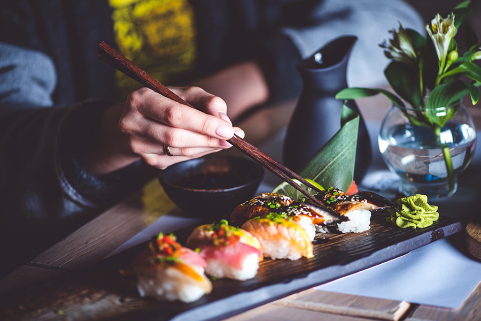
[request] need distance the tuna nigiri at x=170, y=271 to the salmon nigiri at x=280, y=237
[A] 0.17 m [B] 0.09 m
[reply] [B]
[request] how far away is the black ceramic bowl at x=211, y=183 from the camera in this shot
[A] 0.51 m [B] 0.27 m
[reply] [A]
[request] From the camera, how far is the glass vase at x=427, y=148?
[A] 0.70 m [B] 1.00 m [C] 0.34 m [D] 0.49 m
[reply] [D]
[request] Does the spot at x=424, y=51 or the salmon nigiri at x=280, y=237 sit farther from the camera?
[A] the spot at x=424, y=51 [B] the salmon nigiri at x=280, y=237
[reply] [A]
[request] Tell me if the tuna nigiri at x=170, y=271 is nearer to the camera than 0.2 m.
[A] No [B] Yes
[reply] [A]
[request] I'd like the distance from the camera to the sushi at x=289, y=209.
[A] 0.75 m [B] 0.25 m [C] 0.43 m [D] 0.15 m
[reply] [C]
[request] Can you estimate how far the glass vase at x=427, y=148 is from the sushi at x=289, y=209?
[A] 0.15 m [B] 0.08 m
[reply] [A]
